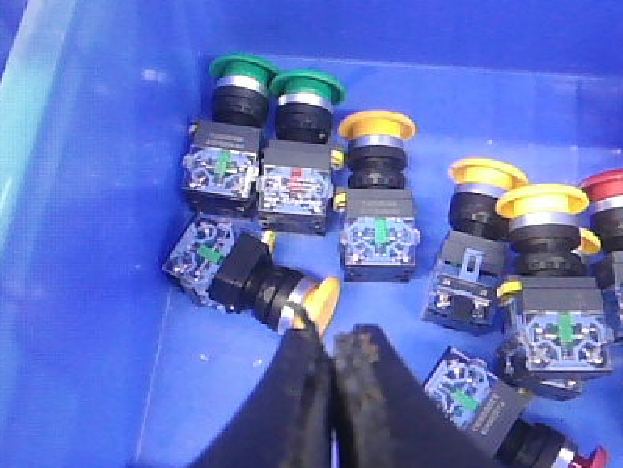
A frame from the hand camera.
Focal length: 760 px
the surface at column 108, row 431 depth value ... 0.304 metres
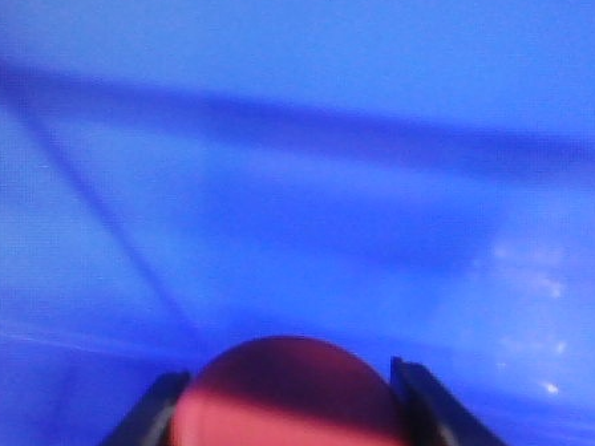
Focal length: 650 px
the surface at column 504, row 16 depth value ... 0.055 metres
